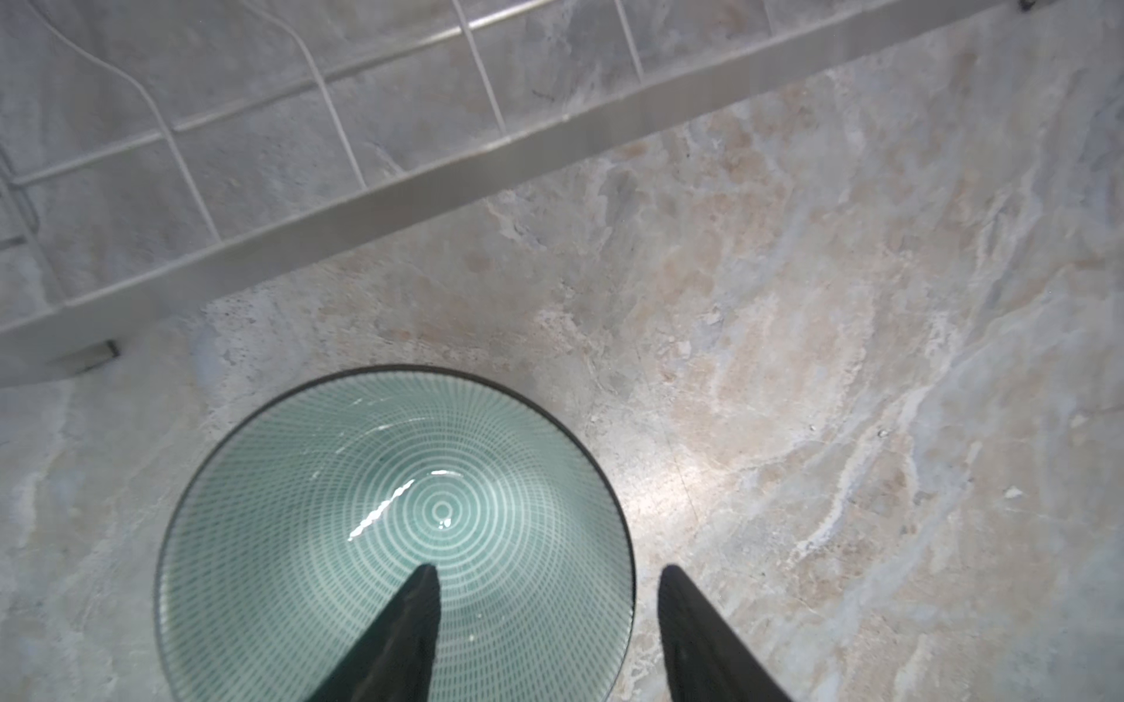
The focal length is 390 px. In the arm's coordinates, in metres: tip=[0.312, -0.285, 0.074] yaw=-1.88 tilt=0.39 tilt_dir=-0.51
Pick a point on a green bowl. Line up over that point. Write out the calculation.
Green bowl: at (396, 534)
Going straight down, the gripper lands at: (538, 503)
Error right in the image ≈ -0.051 m
Error up in the image ≈ -0.012 m
Image right, in the arm's axes = (cos(yaw), sin(yaw)) = (cos(-1.88), sin(-1.88)) = (-0.304, -0.953)
Image up, in the arm's axes = (-sin(yaw), cos(yaw)) = (0.953, -0.304)
Move = error right × image right + error up × image up = -0.051 × (-0.304, -0.953) + (-0.012) × (0.953, -0.304) = (0.004, 0.052) m
Target = tip + move = (0.312, -0.285) + (0.004, 0.052) = (0.316, -0.233) m
Length of the move = √(0.004² + 0.052²) = 0.052 m
Lined up before moving (within 0.02 m)? 0.052 ≥ 0.02, so no
